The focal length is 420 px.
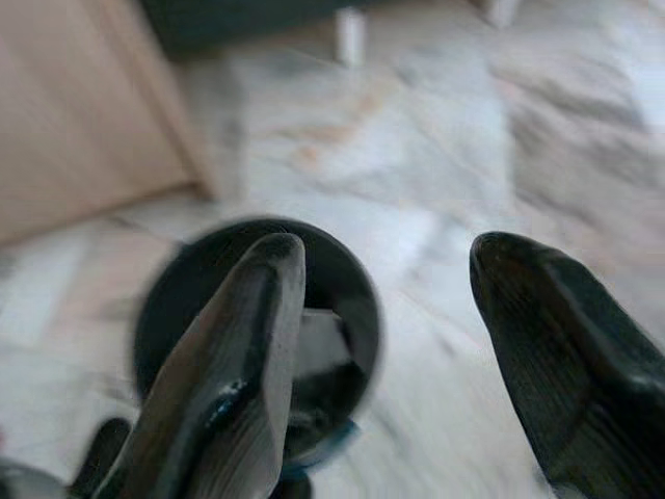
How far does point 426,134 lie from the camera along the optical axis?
0.905 m

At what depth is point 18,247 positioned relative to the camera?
851 millimetres

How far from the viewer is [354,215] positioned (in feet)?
2.764

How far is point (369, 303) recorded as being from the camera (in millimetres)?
491

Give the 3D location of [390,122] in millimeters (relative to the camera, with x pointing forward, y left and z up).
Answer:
(918, -138, 262)

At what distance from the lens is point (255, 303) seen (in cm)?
6.5

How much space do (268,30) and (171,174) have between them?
32.1 cm

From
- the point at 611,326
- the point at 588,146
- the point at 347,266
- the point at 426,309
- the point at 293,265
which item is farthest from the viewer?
the point at 588,146

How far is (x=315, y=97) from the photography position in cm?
94.8

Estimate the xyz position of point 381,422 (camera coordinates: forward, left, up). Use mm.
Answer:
(673, -89, -289)

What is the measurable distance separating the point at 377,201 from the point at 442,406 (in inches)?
15.75

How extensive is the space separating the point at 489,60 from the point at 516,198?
35.4cm

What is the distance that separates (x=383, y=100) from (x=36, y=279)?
0.804 m

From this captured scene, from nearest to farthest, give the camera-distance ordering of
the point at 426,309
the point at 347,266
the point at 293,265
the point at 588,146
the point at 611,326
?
1. the point at 611,326
2. the point at 293,265
3. the point at 347,266
4. the point at 426,309
5. the point at 588,146

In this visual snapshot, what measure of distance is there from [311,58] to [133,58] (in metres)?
0.549

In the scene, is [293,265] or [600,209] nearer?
[293,265]

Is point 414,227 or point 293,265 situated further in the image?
point 414,227

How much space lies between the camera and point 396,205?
84.8 centimetres

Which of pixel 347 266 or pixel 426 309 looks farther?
pixel 426 309

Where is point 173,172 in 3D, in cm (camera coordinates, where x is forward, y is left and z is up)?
(76.6, 27.8, 12.7)

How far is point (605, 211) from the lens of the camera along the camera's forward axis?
842 mm

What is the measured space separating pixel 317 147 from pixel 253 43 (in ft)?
1.107

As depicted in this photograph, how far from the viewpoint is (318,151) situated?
89.8 cm
